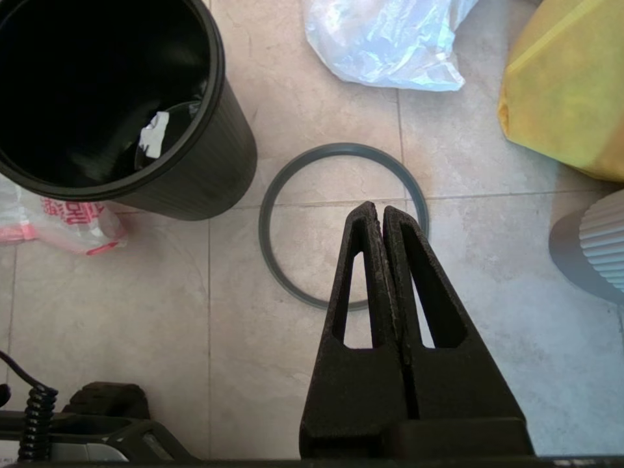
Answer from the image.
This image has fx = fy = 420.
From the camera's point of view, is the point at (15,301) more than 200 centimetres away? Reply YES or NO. NO.
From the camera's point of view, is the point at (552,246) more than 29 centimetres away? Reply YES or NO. YES.
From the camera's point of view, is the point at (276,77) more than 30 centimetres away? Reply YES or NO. YES.
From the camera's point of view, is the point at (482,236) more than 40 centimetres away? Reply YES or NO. YES.
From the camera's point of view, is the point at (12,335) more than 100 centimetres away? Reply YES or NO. NO.
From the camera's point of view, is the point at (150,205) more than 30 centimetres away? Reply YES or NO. YES.
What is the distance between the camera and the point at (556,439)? Looking through the camera, the point at (556,439) is about 55.6 centimetres away.
